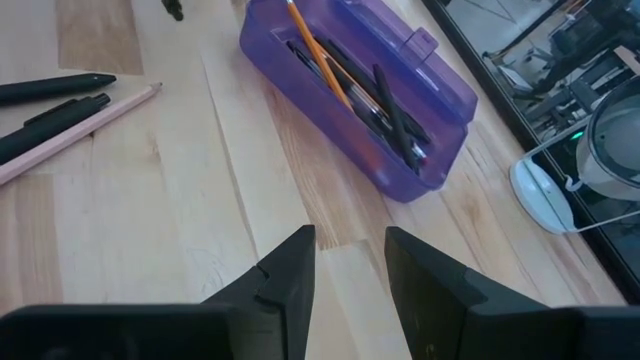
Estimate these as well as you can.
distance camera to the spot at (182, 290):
16.8 cm
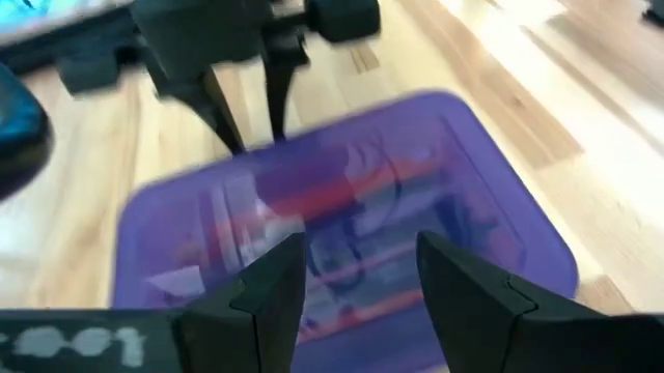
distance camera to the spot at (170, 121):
33.7 cm
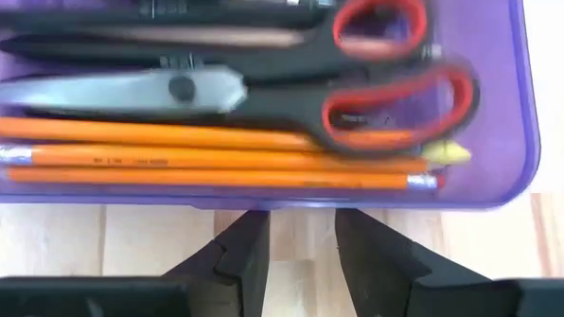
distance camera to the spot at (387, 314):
6.9 cm
